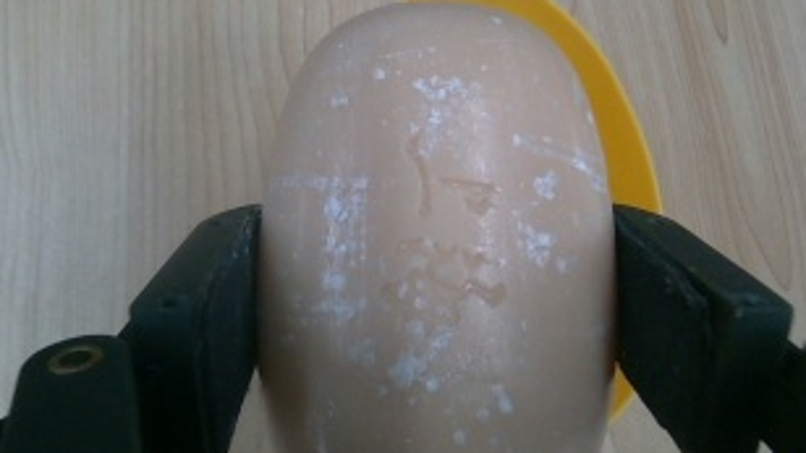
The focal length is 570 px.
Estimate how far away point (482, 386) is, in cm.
7.3
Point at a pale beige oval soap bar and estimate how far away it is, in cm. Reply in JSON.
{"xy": [438, 236], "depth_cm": 7.5}
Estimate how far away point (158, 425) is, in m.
0.068
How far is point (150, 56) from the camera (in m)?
0.207
